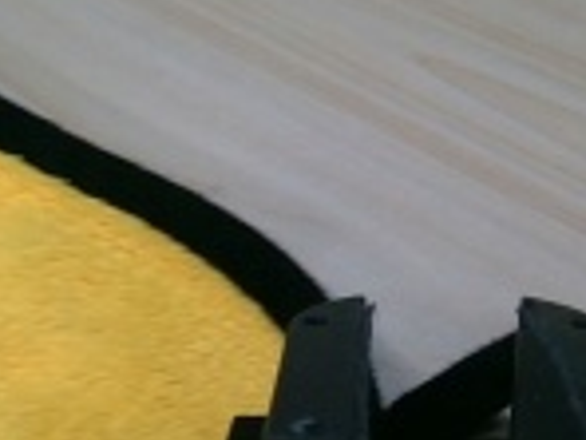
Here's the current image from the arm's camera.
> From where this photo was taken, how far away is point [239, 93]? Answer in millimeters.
183 mm
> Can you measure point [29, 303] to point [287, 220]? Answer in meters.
0.049 m
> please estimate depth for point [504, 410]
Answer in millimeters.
121 mm
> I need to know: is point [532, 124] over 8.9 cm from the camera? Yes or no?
yes
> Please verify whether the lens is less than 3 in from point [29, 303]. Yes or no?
no
